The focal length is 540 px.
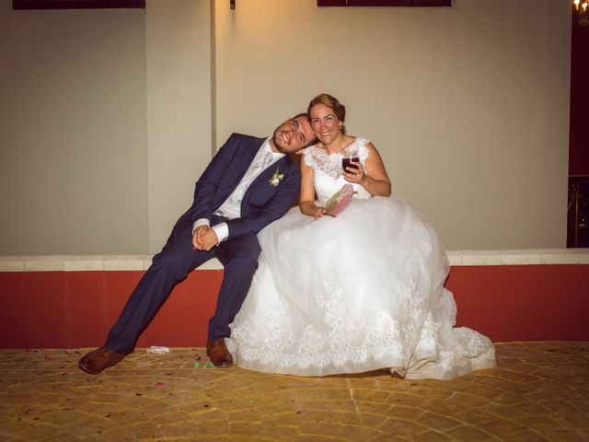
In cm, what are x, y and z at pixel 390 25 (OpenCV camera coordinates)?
(87, -178, 493)

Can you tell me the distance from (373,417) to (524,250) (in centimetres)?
191

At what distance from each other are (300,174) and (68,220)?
8.38ft

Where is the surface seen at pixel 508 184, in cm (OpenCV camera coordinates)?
(200, -34, 508)

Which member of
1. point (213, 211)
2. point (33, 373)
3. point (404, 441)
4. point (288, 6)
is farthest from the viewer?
point (288, 6)

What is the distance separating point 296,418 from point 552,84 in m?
4.09

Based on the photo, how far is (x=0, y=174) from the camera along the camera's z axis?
504cm

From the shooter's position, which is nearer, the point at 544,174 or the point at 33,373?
the point at 33,373

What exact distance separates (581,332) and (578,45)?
409cm

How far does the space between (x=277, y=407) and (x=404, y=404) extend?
611mm

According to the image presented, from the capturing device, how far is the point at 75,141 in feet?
16.4

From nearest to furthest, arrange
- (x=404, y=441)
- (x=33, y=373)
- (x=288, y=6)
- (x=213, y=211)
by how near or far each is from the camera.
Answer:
1. (x=404, y=441)
2. (x=33, y=373)
3. (x=213, y=211)
4. (x=288, y=6)

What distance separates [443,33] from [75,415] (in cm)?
429

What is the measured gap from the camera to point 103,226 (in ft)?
16.6

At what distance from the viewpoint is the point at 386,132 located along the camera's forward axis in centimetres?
506

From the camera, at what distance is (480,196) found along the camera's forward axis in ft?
16.7

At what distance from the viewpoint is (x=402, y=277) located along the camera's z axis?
2.96m

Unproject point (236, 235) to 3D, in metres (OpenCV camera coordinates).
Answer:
(-0.37, 0.09, 3.43)

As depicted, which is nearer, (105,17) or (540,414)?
(540,414)

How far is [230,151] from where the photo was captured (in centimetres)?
369

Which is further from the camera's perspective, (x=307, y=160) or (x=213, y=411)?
(x=307, y=160)

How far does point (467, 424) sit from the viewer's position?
2398mm

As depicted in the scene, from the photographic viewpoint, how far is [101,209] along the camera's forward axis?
5047 mm
